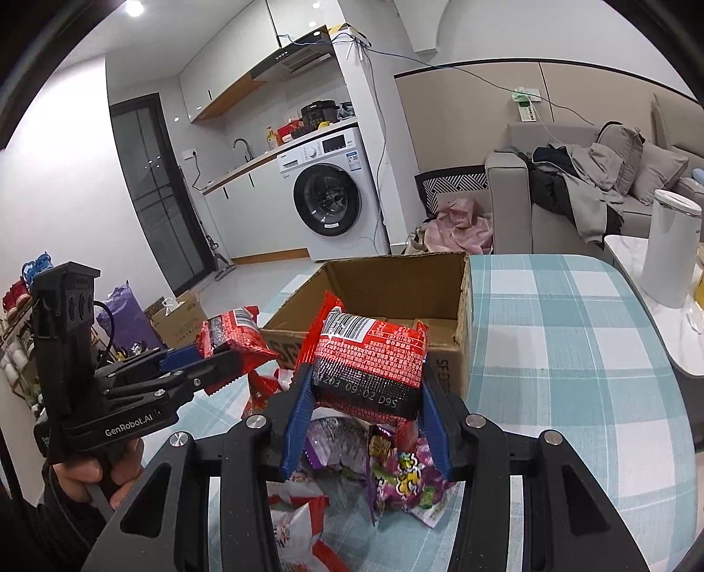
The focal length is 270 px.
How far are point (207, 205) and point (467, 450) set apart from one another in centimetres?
301.2

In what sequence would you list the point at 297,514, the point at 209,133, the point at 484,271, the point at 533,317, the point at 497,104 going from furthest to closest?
the point at 209,133 > the point at 497,104 > the point at 484,271 > the point at 533,317 > the point at 297,514

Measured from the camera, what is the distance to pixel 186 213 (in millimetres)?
2201

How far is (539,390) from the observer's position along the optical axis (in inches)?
9.17

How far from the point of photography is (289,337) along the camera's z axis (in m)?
0.249

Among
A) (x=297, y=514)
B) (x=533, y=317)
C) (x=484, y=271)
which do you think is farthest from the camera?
(x=484, y=271)

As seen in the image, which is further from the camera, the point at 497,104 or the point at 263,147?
the point at 263,147

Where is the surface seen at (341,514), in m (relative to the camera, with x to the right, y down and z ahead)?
(-0.020, 0.185, 0.184)

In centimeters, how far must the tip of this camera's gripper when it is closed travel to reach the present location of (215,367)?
10.4

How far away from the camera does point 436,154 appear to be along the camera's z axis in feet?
6.217

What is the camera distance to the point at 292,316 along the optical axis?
313 mm

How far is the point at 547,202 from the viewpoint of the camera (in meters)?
0.946

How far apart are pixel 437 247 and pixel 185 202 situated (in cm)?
242.8

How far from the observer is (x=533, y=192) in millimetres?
983

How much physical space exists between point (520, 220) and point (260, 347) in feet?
4.292

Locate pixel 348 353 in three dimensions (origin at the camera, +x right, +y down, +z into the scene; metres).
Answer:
(-0.007, 0.021, 0.112)

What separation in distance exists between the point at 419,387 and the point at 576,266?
18.67 inches

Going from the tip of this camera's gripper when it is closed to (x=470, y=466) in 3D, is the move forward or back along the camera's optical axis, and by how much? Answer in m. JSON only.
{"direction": "back", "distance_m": 0.069}

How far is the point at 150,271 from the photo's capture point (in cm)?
138.8

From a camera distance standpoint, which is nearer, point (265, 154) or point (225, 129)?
point (265, 154)

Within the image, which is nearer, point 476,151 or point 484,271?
point 484,271

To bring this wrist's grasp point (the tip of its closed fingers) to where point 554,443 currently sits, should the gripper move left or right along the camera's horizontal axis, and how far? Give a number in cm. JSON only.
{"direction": "right", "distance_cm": 5.5}

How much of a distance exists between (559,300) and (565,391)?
0.172 metres

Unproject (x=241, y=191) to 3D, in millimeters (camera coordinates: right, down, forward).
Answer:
(-1086, -995, 2059)

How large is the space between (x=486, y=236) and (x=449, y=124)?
39.25 inches

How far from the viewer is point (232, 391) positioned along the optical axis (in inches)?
14.08

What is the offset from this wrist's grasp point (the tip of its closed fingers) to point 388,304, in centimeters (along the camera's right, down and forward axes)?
(3.2, -3.5, 25.3)
